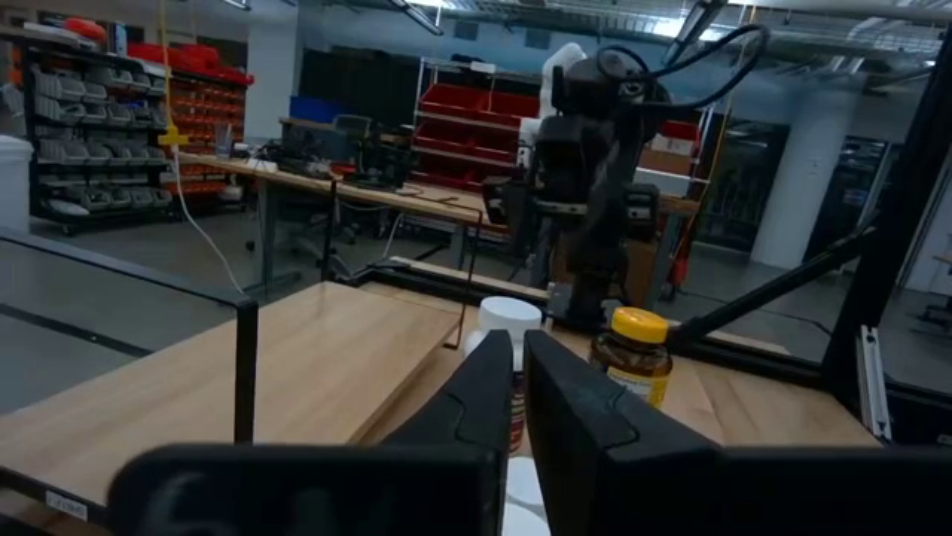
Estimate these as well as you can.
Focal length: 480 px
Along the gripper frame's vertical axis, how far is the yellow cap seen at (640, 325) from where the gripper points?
4.9 inches down.
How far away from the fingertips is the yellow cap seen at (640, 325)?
12.7 inches.
